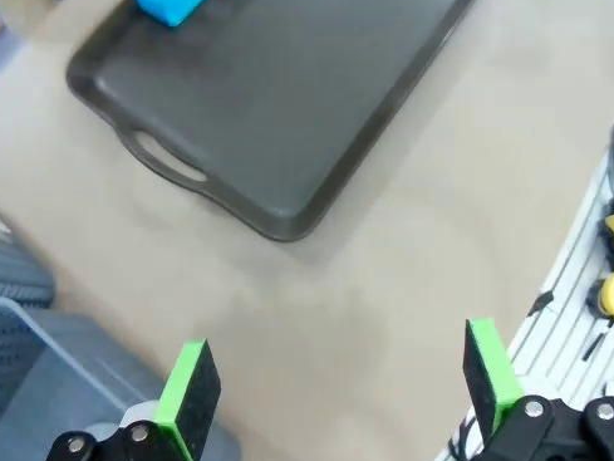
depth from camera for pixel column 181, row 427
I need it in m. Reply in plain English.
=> From the look of it, pixel column 181, row 427 is 0.106 metres from the camera.
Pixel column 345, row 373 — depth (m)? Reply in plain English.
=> Looking through the camera, pixel column 345, row 373 is about 0.389 metres away.
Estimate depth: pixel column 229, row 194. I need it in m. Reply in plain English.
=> Pixel column 229, row 194 lies at roughly 0.389 metres from the camera.
